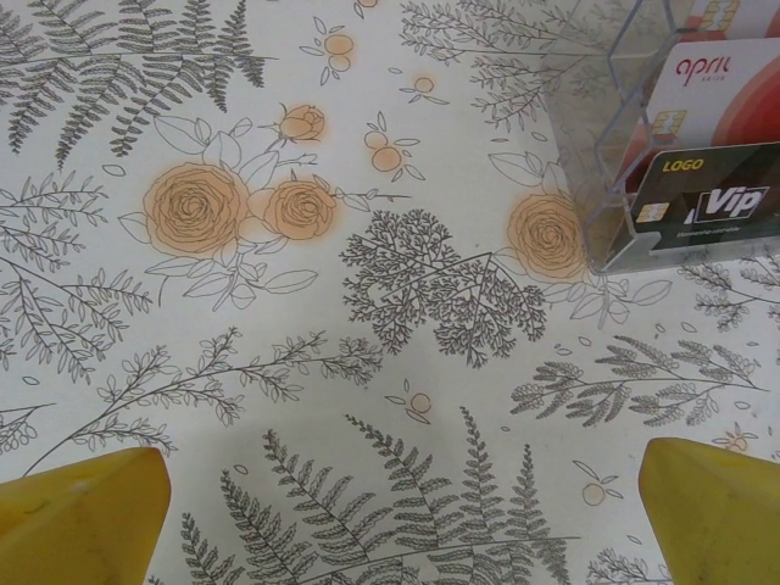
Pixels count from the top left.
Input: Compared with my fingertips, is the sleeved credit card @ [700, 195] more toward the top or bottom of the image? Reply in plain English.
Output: The sleeved credit card @ [700, 195] is closer to the top edge than the fingertips.
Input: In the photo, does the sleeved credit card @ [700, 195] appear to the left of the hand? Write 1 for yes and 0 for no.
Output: 0
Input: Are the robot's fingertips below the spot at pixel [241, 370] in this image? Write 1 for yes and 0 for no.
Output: 1.
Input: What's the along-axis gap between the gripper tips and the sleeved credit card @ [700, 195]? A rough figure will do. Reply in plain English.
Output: The gripper's remaining advance to be level with the sleeved credit card @ [700, 195] is 4 inches.
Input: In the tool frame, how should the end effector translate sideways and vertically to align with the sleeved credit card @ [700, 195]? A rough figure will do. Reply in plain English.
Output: To line the gripper up with the sleeved credit card @ [700, 195] in its own frame, it should move 4 inches right and 1 inch up.
